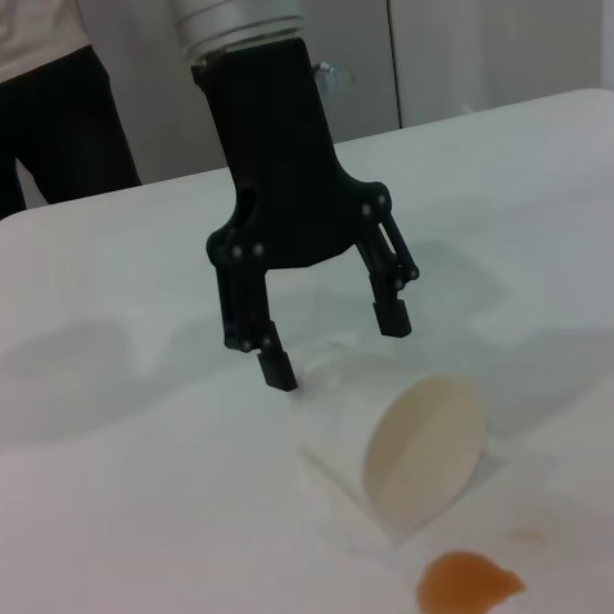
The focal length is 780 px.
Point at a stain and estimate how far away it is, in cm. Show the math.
Position in the image: (461, 585)
Edges: (419, 584), (523, 584)
Span in pixels = 523 - 419 = 104 px
Physical span ≈ 4.5 cm
Distance from the camera = focal length · physical span / span in pixels = 780 · 4.5 / 104 = 33.8 cm
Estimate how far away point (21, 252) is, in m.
0.662
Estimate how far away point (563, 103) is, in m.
0.806
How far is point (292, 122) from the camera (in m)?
0.337
